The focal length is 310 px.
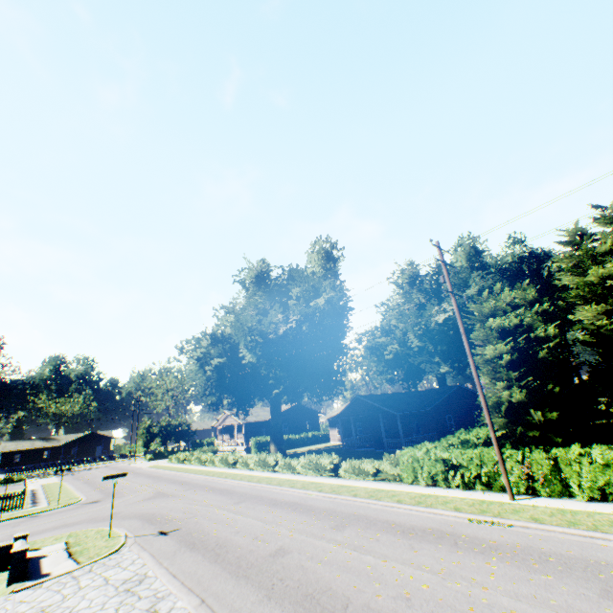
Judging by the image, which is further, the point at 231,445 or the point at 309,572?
the point at 231,445

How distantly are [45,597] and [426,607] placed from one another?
1057 centimetres

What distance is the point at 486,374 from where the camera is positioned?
23.9 meters

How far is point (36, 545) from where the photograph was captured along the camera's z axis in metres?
13.5

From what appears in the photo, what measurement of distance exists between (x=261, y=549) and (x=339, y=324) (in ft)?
71.2

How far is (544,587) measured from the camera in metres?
6.73

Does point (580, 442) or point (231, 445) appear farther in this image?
point (231, 445)

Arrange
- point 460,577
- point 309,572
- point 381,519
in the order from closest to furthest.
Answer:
1. point 460,577
2. point 309,572
3. point 381,519

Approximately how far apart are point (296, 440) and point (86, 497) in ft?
92.4

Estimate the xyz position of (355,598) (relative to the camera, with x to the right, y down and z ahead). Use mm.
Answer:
(1145, 6769, 7113)

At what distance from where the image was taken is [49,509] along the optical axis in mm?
21219

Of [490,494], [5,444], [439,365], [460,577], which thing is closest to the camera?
[460,577]

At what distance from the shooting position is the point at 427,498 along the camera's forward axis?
13.7 meters

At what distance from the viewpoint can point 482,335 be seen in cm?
2464

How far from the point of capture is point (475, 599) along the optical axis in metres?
6.59

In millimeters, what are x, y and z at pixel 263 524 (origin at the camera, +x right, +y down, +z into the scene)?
(-1819, 9298, 13078)

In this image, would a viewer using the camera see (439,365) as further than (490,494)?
Yes

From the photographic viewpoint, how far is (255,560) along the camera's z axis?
381 inches

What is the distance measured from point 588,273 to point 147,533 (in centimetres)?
4974

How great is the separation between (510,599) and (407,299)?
149ft

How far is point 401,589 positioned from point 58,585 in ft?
33.9

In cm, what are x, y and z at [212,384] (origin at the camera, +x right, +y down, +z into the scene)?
(-1013, 838, 3291)

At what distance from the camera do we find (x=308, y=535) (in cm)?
1124
